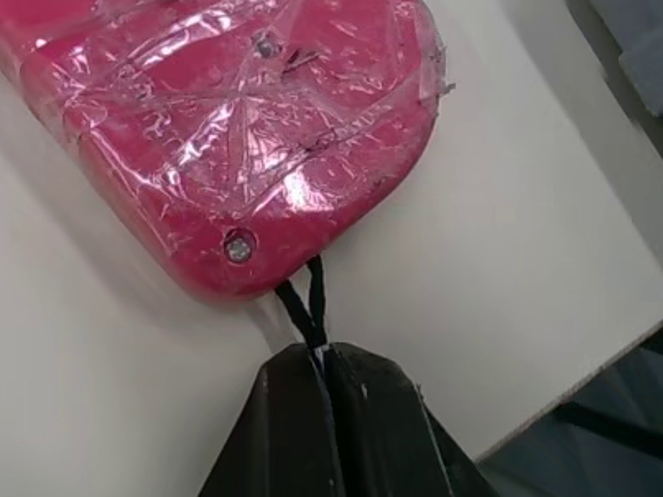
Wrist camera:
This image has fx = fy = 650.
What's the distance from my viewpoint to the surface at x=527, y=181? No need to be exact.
approx. 12 centimeters
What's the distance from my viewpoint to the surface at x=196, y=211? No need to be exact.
approx. 8 centimeters
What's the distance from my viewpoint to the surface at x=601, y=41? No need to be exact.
approx. 13 centimeters
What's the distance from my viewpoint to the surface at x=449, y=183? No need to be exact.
approx. 11 centimeters
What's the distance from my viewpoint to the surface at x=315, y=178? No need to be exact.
approx. 9 centimeters
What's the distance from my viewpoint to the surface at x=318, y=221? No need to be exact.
approx. 9 centimeters
